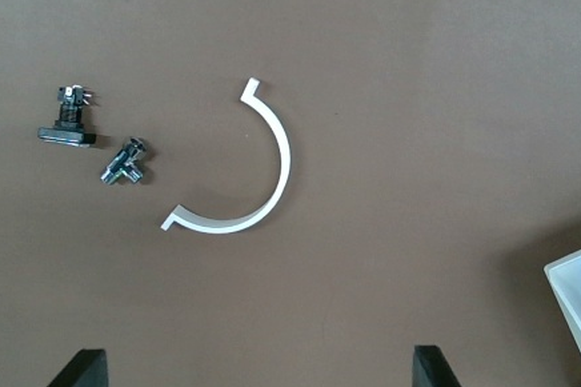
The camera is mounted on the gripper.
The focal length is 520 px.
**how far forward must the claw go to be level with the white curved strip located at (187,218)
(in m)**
0.413m

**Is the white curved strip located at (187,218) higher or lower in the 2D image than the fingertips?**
higher

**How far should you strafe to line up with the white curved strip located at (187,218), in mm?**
112mm to the left

